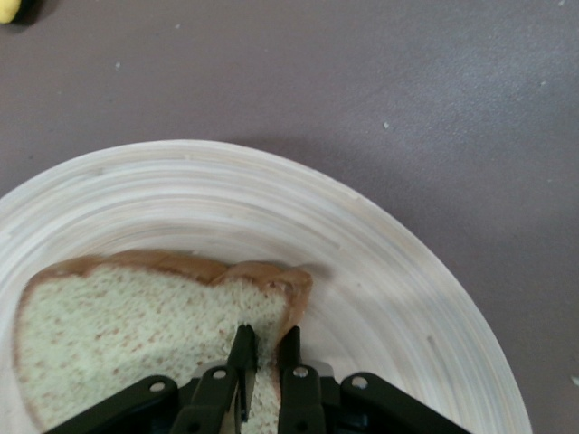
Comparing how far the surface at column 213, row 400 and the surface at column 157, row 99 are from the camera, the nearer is the surface at column 213, row 400.
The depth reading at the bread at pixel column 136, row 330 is 0.162 metres.
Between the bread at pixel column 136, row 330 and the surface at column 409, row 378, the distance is 0.124 metres.
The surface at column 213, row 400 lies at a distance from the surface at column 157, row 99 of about 0.151 metres.
